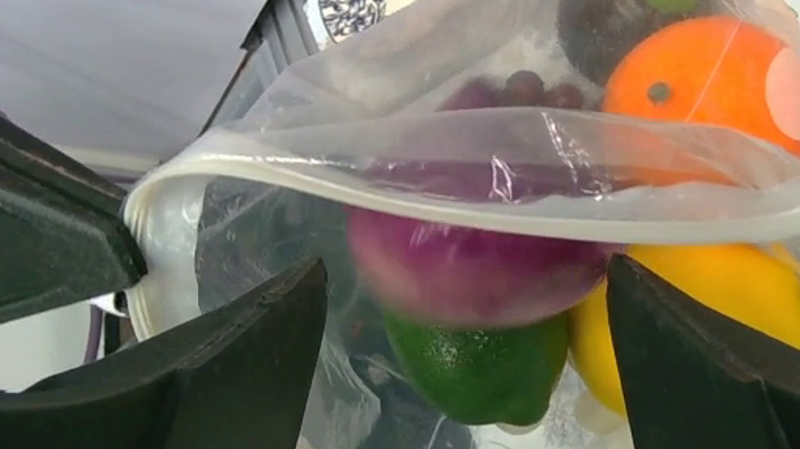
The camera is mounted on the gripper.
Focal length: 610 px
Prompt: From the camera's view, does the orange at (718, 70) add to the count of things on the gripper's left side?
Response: no

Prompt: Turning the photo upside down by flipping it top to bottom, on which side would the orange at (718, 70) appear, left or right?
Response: right

